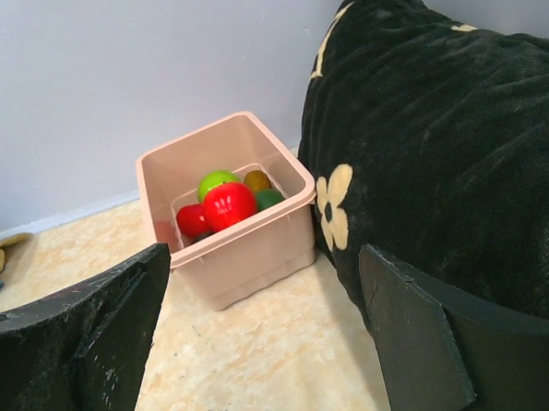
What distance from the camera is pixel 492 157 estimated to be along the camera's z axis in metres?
0.206

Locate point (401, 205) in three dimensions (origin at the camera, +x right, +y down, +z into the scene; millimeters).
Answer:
(92, 0, 262)

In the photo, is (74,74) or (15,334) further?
(74,74)

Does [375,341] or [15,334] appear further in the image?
[375,341]

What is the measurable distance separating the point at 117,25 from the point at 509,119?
622 millimetres

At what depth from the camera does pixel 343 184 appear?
1.125ft

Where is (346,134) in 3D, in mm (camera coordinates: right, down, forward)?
(71, -70, 354)

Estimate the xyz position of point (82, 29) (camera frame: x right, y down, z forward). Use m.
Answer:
(-0.325, -0.297, 0.601)

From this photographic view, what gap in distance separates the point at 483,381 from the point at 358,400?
1.178 feet

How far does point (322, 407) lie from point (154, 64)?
611mm

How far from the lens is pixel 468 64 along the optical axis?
0.285m

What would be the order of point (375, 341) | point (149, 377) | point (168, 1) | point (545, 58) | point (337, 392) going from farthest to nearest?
1. point (168, 1)
2. point (149, 377)
3. point (337, 392)
4. point (545, 58)
5. point (375, 341)

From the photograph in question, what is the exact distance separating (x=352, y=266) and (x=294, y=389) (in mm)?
172

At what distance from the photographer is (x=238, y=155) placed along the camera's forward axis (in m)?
0.667

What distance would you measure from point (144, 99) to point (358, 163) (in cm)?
51.7

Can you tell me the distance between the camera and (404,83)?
31.8cm

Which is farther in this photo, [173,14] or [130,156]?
[130,156]

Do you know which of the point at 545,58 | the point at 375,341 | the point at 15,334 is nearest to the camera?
the point at 15,334

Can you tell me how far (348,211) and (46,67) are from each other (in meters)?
0.607

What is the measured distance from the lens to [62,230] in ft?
2.512

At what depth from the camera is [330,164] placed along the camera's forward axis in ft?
1.234

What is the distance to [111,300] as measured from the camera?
96mm

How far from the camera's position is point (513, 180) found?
0.190 meters
